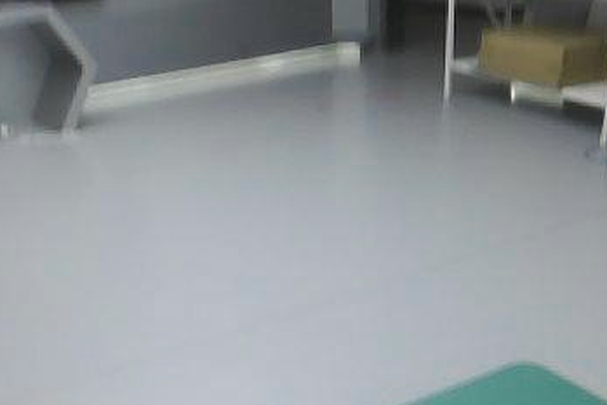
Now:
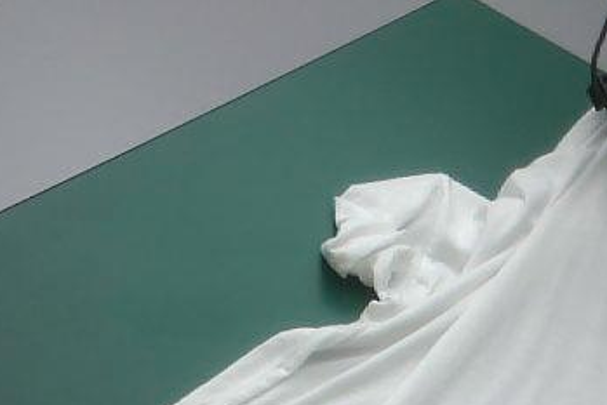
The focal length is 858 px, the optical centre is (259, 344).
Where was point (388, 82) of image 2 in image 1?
out of view
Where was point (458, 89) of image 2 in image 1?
out of view
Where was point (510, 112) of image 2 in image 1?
out of view
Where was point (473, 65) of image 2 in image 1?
out of view
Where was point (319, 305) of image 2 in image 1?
out of view
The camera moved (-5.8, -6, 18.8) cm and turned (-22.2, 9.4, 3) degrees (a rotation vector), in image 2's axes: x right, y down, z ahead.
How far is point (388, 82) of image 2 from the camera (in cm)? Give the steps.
Match in image 1: out of view, so can't triangulate
Estimated depth ~ 83.9 cm
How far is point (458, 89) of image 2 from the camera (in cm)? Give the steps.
Match in image 1: out of view, so can't triangulate
Estimated depth ~ 83.5 cm
